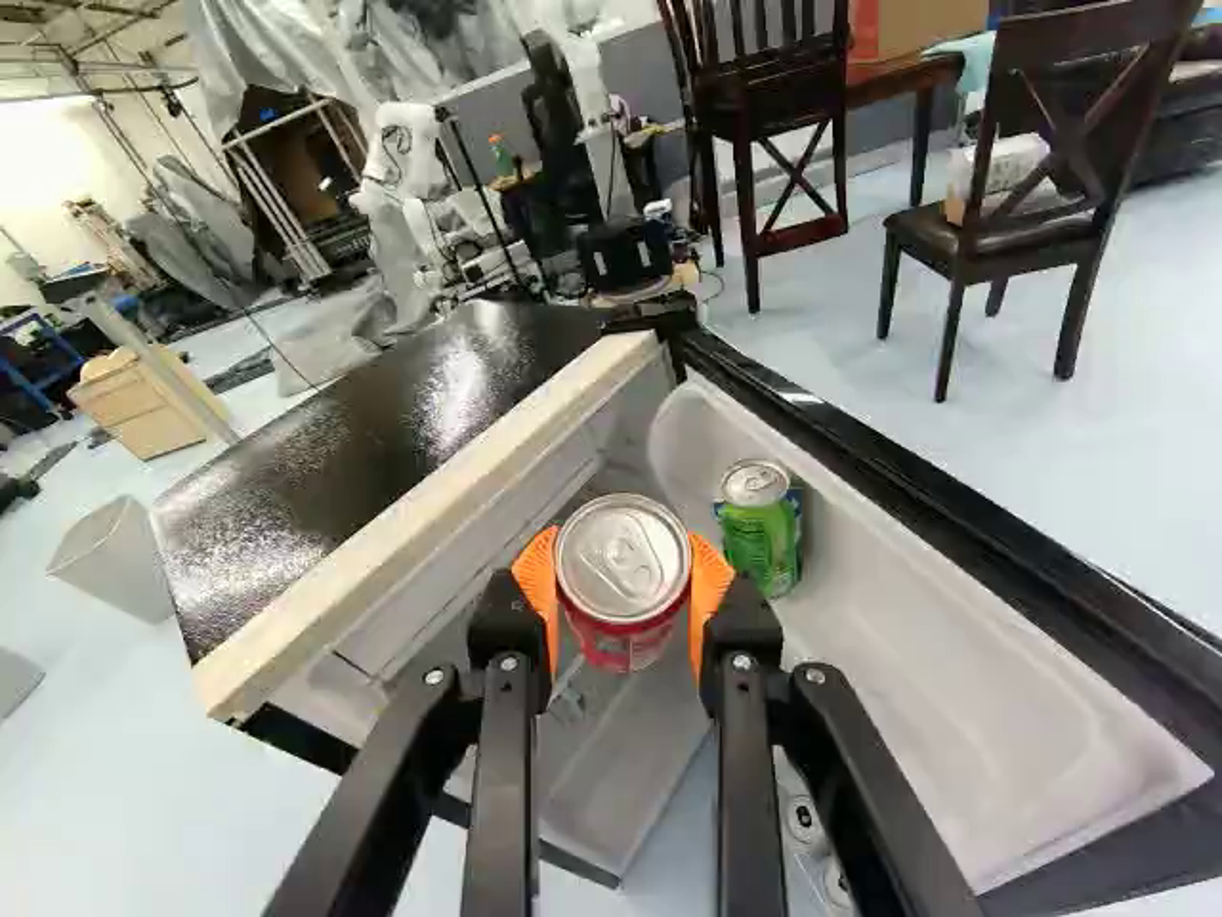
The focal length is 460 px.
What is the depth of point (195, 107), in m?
6.05
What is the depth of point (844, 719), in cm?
11.0
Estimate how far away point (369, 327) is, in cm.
340.6
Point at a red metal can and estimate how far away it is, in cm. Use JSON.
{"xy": [621, 549], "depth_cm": 18.5}
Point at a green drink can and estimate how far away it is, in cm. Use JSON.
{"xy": [757, 511], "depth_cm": 32.8}
